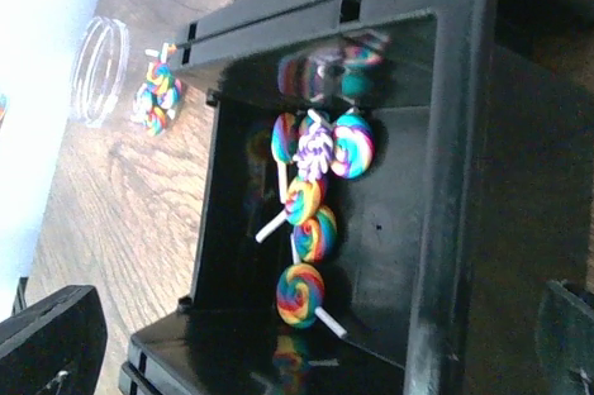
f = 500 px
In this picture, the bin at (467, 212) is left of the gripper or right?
Right

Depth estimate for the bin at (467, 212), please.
3.4 inches

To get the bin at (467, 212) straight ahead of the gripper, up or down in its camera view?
Up

